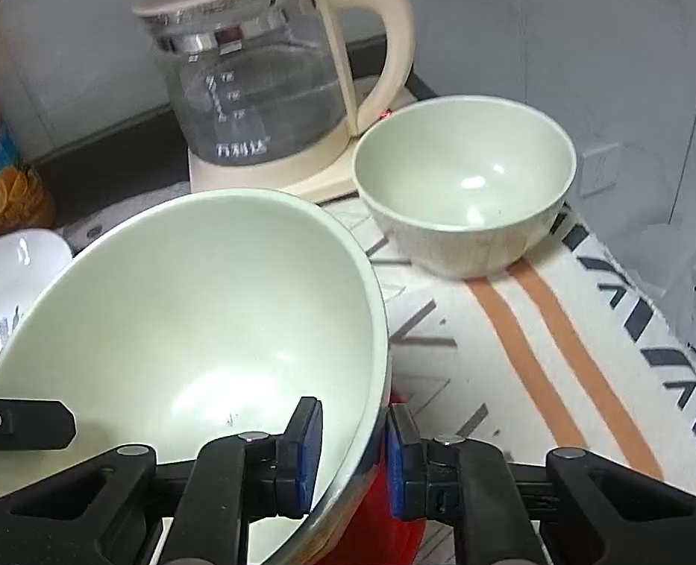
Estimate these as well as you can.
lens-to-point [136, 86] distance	0.526 m.
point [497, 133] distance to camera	0.394 m.
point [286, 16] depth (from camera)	0.354 m.
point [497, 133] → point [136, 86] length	0.370 m.
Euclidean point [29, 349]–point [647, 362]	0.324 m.
